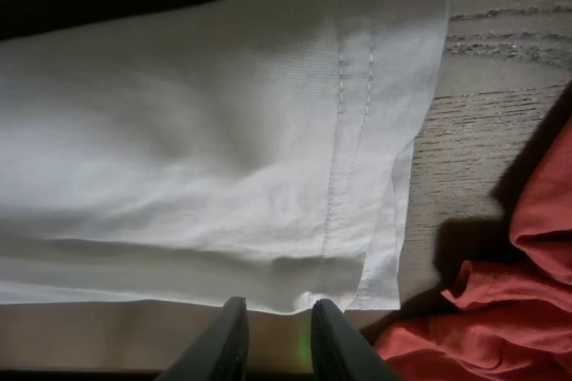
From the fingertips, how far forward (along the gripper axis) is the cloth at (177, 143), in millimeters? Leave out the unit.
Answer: 37
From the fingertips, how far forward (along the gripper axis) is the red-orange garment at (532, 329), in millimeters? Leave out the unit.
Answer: 46
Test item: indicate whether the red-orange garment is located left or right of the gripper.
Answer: right
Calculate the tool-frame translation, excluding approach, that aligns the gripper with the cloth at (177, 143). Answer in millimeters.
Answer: 33 to the left and 38 up
